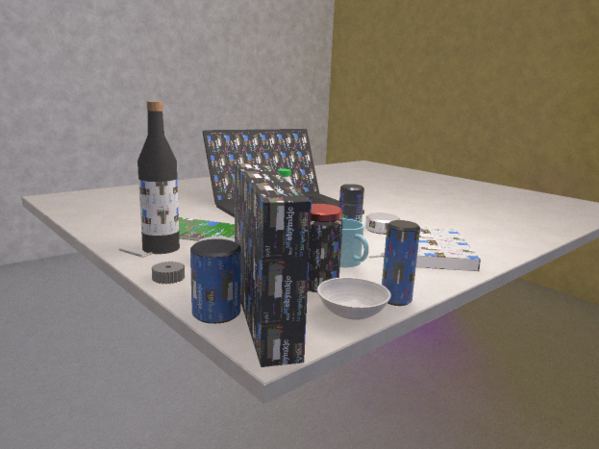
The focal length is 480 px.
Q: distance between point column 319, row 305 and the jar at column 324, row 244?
about 3.9 in
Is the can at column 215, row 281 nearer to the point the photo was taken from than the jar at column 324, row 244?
yes
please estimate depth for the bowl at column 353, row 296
about 31.2 in
